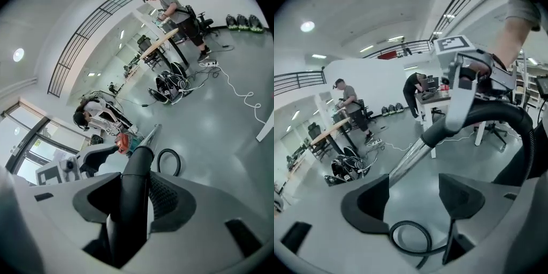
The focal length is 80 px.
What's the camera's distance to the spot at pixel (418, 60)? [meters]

3.30

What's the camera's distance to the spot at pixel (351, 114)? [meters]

1.69

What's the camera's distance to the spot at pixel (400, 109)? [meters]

3.42

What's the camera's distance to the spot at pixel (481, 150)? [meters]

0.91

